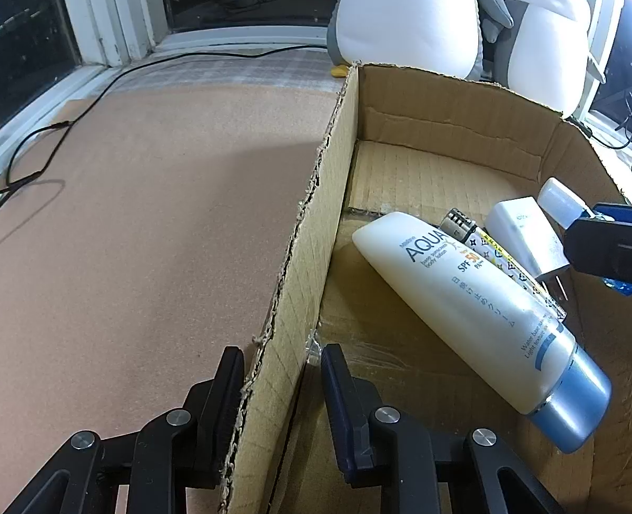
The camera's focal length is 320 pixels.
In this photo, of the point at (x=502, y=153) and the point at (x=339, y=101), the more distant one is the point at (x=502, y=153).
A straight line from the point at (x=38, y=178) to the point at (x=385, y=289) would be 30.7cm long.
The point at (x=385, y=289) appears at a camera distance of 15.2cm.
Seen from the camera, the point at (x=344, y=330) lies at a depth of 14.0cm.
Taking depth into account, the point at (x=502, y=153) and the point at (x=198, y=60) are 38.9cm apart.
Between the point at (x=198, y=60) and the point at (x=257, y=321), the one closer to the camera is the point at (x=257, y=321).
